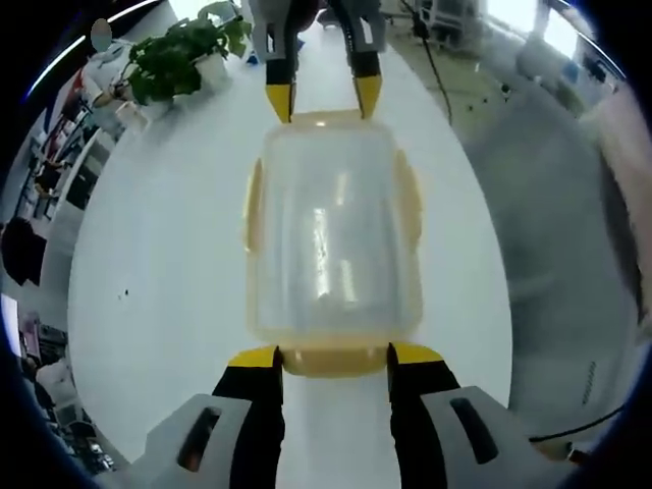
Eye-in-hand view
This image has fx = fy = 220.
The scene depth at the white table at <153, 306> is 236 mm.
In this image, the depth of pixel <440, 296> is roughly 206 mm.
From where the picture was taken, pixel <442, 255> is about 220 mm away.
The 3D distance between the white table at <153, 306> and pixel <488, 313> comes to 455 mm.
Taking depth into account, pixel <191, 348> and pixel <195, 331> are 26 mm apart.
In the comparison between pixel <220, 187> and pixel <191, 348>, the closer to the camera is pixel <191, 348>.
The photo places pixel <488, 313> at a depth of 191 mm.
